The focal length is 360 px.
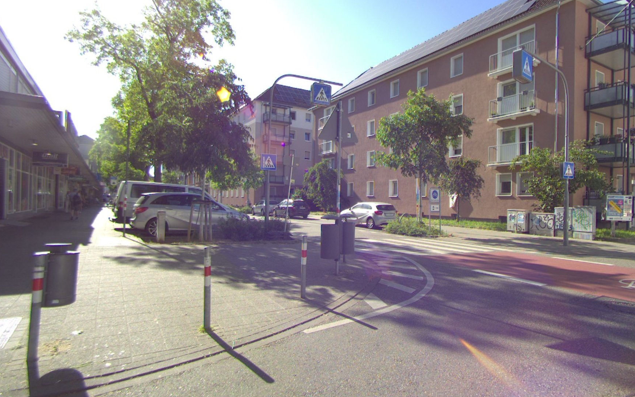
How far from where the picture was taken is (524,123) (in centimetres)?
2128

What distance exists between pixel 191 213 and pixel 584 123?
20916 millimetres

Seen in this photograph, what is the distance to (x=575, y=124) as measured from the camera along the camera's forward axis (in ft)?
62.6

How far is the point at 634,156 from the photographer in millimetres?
19057

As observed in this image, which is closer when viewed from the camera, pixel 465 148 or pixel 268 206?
pixel 465 148

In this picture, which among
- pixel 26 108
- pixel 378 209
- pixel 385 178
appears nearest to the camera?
pixel 26 108

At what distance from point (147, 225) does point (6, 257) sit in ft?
17.6

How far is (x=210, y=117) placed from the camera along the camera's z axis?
11.3 meters

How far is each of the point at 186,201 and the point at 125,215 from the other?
290 centimetres

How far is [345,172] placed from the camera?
37556mm

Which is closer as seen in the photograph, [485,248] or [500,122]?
[485,248]

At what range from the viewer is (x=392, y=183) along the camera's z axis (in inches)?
1259

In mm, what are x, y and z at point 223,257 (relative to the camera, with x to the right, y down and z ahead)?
(-2125, 1274, 8252)

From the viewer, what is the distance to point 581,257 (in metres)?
9.44

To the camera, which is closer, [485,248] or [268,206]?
[485,248]

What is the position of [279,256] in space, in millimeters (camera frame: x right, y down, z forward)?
(-875, 1303, 8460)

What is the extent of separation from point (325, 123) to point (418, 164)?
44.5 feet

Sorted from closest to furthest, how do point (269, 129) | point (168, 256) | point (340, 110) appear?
point (340, 110) → point (168, 256) → point (269, 129)

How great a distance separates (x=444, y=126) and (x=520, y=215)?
19.9ft

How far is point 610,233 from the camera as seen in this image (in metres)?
14.8

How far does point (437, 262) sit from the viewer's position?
818 cm

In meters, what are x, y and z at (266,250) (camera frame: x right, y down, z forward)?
(-1.29, 1.28, 9.29)

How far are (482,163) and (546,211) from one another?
300 inches
